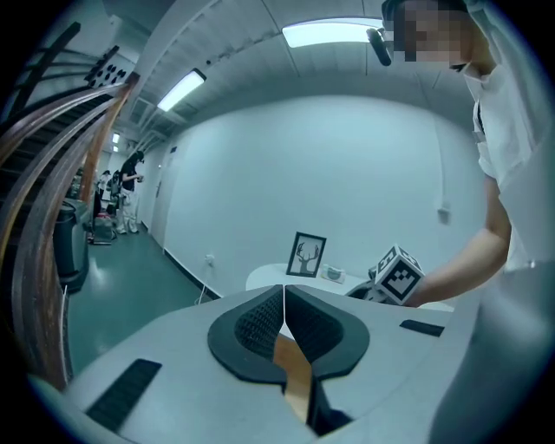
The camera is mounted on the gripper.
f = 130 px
* **the spot at (193,127) vs the spot at (333,140) farther:** spot at (193,127)
* **the spot at (251,264) camera depth (centimetres):** 102
* **line length the spot at (251,264) to the spot at (223,188) (centimetres):** 78
* **closer to viewer the spot at (223,188) vs the spot at (290,301):** spot at (290,301)
* **distance camera to the spot at (212,216) (centimetres):** 124
* **range the spot at (333,140) to the spot at (175,285) (centimetres):** 206
